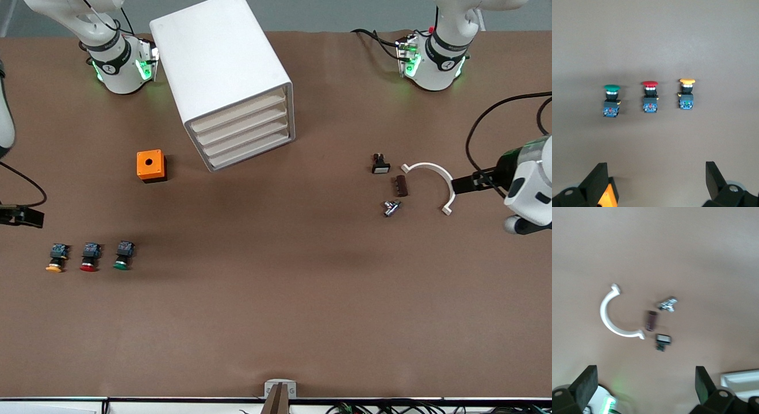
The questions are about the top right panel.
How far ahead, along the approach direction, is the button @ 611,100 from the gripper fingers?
about 25.7 cm

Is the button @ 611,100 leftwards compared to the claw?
yes

